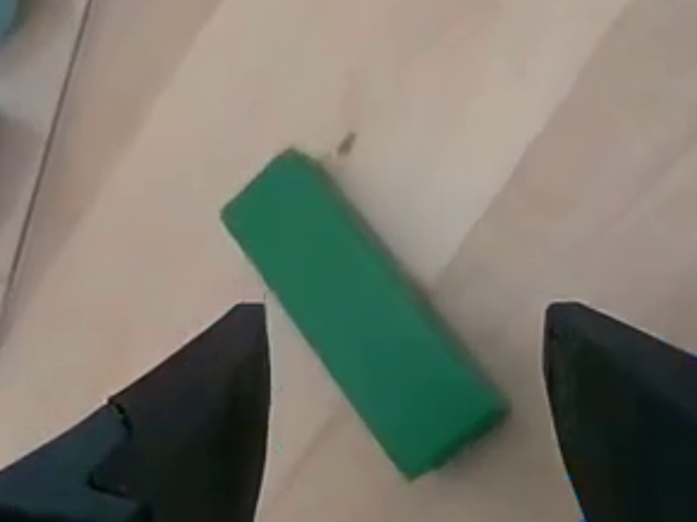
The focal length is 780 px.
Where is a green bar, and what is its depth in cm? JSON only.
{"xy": [358, 312], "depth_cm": 17.0}
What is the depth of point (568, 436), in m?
0.095
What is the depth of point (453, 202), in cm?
18.0
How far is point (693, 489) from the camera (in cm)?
6.8
